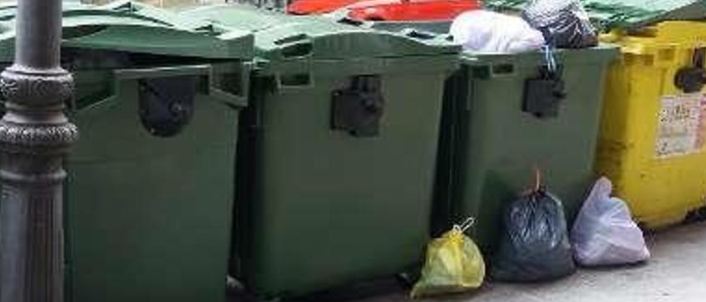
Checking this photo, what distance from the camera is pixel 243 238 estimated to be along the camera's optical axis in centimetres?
467

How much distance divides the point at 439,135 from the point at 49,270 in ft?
7.52

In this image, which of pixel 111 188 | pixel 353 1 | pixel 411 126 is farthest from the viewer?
pixel 353 1

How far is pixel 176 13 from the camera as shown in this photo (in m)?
4.97

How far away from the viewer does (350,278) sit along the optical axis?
4.95 m

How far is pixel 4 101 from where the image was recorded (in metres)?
3.65

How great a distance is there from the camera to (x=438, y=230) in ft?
17.9

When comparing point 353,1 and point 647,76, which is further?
point 353,1

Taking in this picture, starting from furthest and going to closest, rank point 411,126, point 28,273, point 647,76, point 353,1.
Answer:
point 353,1
point 647,76
point 411,126
point 28,273

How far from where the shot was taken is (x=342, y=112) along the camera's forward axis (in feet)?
15.4

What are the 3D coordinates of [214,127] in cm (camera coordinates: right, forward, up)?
(-52, 430, 9)

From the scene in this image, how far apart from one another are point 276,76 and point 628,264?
2.39 metres

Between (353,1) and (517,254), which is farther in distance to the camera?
(353,1)

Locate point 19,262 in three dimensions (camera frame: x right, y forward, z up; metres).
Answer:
(-0.96, 3.37, -0.32)

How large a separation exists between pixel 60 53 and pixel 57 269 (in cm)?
75

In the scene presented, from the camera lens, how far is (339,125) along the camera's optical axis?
470 centimetres

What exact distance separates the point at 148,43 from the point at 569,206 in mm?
2699

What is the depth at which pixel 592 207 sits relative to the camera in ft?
19.3

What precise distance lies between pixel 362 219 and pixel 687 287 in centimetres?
179

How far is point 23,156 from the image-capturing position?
3314mm

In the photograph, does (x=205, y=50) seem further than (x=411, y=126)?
No

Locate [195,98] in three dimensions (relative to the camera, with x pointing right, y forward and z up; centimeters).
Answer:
(-58, 422, 19)

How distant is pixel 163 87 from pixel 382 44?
1.08m
